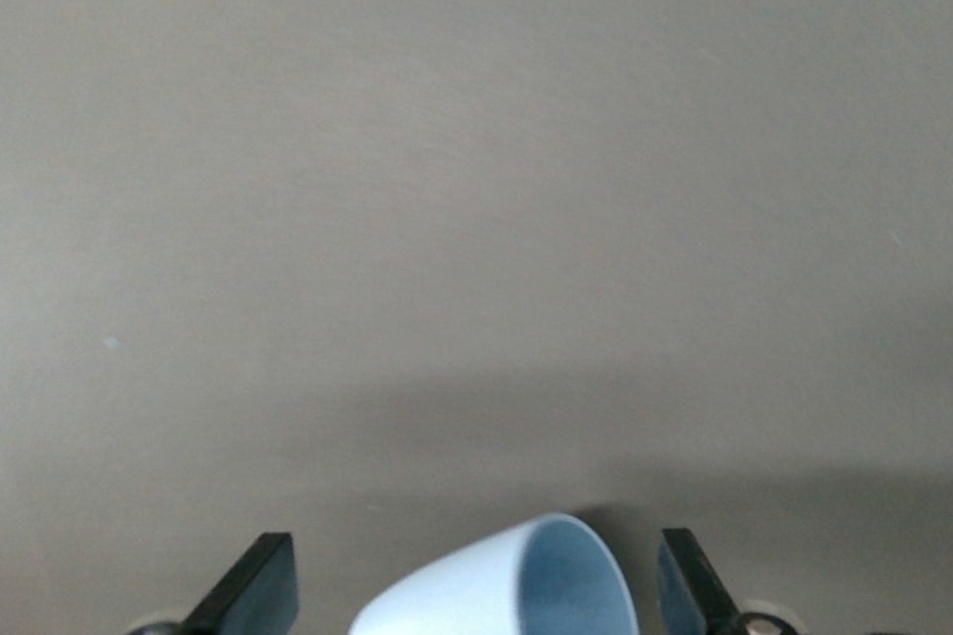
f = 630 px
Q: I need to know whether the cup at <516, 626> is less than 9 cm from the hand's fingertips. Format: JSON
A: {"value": true}
